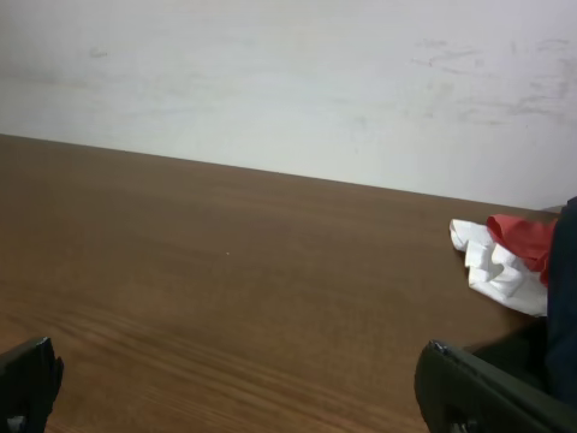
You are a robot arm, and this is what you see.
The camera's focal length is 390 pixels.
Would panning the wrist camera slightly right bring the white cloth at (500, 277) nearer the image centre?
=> yes
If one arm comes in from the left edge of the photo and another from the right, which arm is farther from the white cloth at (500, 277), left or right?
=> left
